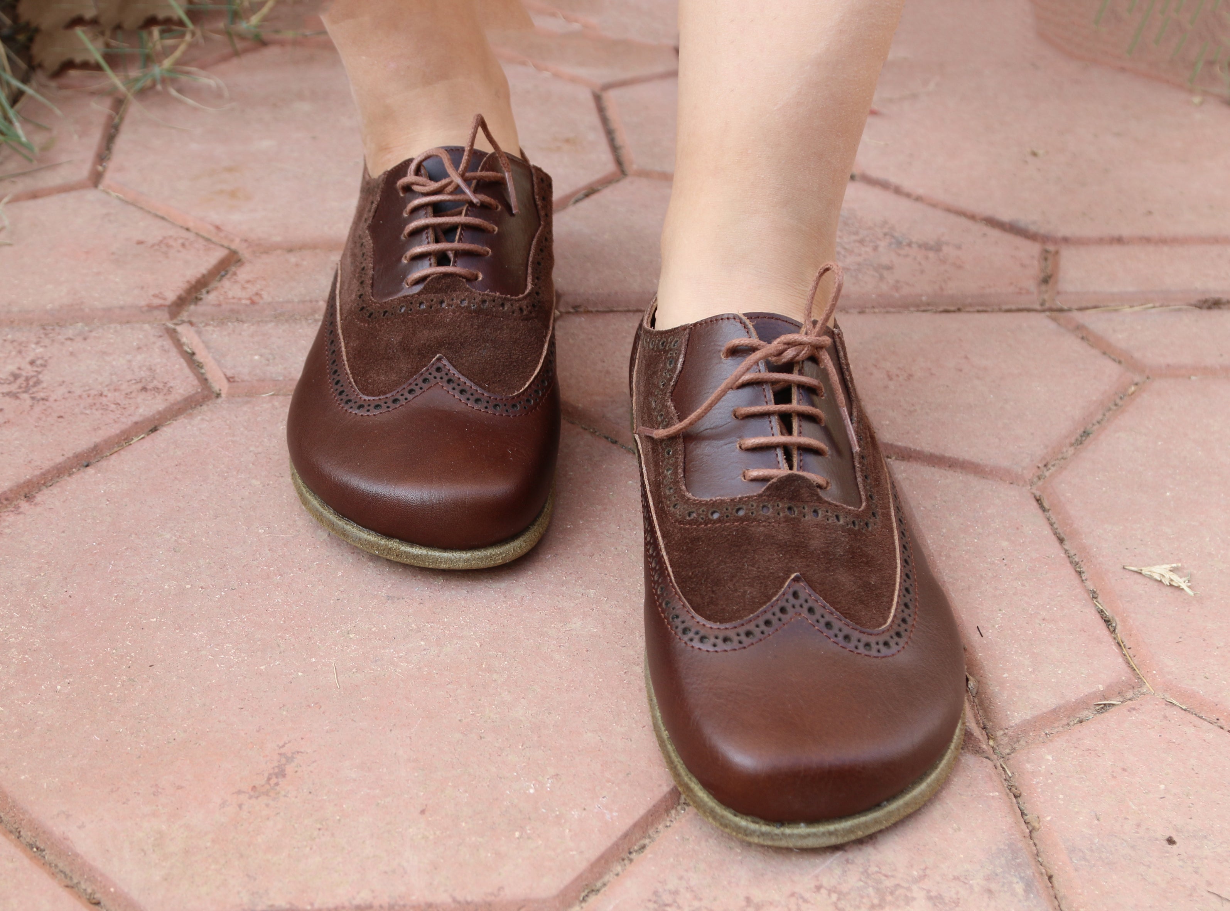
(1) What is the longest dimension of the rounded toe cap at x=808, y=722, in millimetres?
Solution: 99 millimetres
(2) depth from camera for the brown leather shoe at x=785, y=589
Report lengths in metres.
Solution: 0.513 metres
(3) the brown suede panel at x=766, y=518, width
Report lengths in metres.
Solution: 0.097 metres
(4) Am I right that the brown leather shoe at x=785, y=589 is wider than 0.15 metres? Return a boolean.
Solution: false
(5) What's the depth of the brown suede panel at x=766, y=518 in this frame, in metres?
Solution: 0.530 metres
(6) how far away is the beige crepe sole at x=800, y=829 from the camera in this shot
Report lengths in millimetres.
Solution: 486 millimetres
